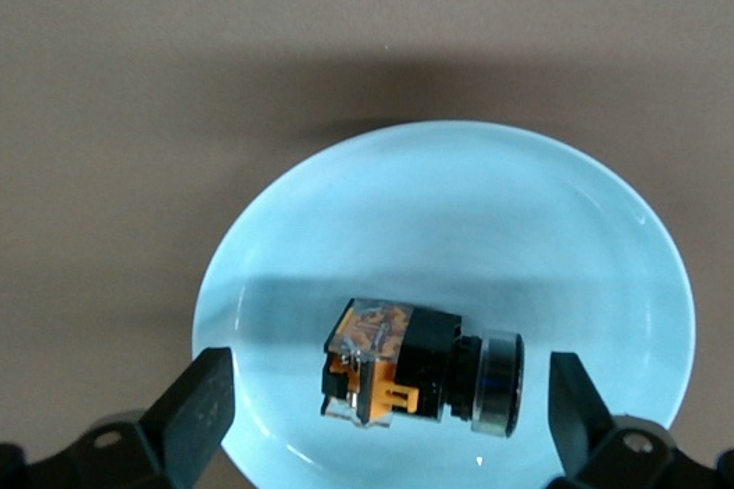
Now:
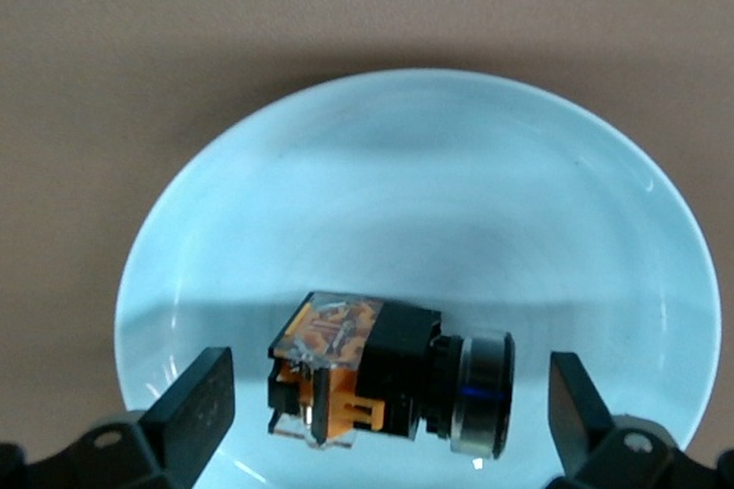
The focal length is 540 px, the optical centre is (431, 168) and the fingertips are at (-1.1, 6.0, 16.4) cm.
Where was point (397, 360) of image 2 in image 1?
[429, 356]
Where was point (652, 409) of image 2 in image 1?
[640, 397]
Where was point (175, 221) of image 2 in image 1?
[247, 235]
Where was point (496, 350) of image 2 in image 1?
[509, 349]
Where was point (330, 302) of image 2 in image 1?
[368, 307]
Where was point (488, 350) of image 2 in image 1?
[502, 348]
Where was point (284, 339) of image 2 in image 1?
[335, 338]
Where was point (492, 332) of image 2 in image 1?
[505, 334]
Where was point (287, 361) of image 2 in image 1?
[338, 356]
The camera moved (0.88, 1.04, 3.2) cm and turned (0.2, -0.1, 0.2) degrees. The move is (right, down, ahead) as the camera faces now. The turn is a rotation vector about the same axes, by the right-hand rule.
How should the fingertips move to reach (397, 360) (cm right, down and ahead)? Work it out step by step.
In image 1: (429, 356)
Lens distortion: small
Without the rotation = (429, 356) rotated by (-0.2, 0.1, -0.2) degrees = (431, 358)
Disparity in x = 431 - 397 = 34 px
Pixels from centre = 431 - 431 = 0 px
Depth = (focal length × move right - pixels from centre × move ahead) / disparity = (540 × 0.88 - 0 × 3.2) / 34 = (475.2 - 0) / 34 = 475.2 / 34 = 14.0 cm
Right of the camera = (x - centre x) × depth / focal length = (397 - 431) × 14.0 / 540 = -0.9 cm
Down from the camera = (y - centre y) × depth / focal length = (360 - 168) × 14.0 / 540 = 5.0 cm
Offset = (right, down, depth) - fingertips = (-0.9, 5.0, 14.0) - (-1.1, 6.0, 16.4) = (0.2, -1.0, -2.4) cm
Would the fingertips close on that exact spot? maybe
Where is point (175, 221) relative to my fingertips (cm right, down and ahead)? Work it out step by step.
In image 1: (247, 235)
Lens distortion: small
Without the rotation = (247, 235) rotated by (-0.2, 0.1, -0.2) degrees = (248, 238)
Disparity in x = 248 - 175 = 73 px
Pixels from centre = 248 - 431 = -183 px
Depth = (focal length × move right - pixels from centre × move ahead) / disparity = (540 × 0.88 - (-183) × 3.2) / 73 = (475.2 - (-585.6)) / 73 = 1060.8 / 73 = 14.5 cm
Right of the camera = (x - centre x) × depth / focal length = (175 - 431) × 14.5 / 540 = -6.9 cm
Down from the camera = (y - centre y) × depth / focal length = (221 - 168) × 14.5 / 540 = 1.4 cm
Offset = (right, down, depth) - fingertips = (-6.9, 1.4, 14.5) - (-1.1, 6.0, 16.4) = (-5.8, -4.6, -1.9) cm
Would the fingertips close on that exact spot? no
